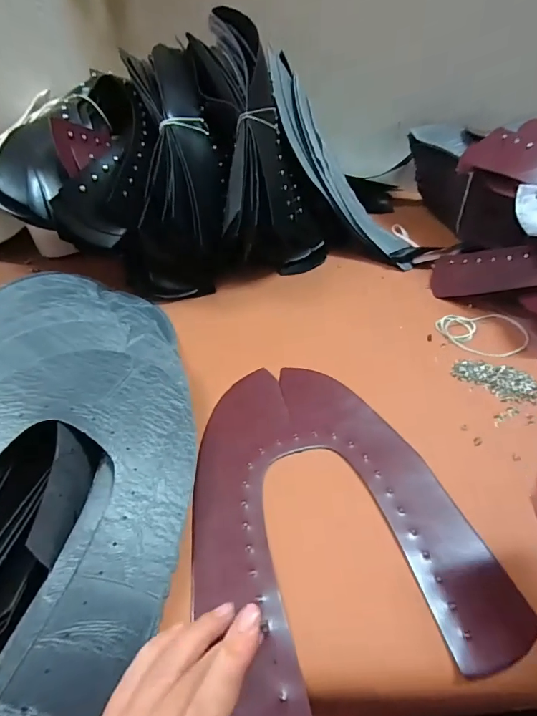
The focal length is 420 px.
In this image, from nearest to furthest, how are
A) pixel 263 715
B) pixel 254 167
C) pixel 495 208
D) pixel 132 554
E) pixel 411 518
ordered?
pixel 263 715
pixel 132 554
pixel 411 518
pixel 254 167
pixel 495 208

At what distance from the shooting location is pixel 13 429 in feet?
0.93

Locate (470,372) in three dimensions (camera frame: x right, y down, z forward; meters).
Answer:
(0.205, 0.015, 0.425)

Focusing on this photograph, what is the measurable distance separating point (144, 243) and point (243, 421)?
0.21 m

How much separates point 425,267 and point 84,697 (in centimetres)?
54.8

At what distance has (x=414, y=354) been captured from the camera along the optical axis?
44.6 centimetres

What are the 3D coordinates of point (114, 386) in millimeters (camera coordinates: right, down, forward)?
(-124, 23, 338)

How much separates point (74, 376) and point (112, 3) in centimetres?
52.8

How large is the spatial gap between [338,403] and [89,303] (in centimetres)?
26.1

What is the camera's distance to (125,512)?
27.8 centimetres

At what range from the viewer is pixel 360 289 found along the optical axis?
1.713 feet

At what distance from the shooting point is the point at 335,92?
1.988ft

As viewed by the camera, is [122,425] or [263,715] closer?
[263,715]

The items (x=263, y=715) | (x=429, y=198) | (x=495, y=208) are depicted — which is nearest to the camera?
(x=263, y=715)

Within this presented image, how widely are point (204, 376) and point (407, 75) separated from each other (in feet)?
1.66

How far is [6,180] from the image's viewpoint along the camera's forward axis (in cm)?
41.0

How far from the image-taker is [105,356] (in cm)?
36.1

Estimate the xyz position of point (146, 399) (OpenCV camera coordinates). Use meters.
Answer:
(-0.100, 0.034, 0.343)

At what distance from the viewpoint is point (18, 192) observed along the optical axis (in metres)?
0.41

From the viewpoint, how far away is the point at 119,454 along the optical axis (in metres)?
0.30

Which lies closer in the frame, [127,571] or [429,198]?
[127,571]

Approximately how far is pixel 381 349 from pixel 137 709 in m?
0.36

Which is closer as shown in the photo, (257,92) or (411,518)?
(411,518)
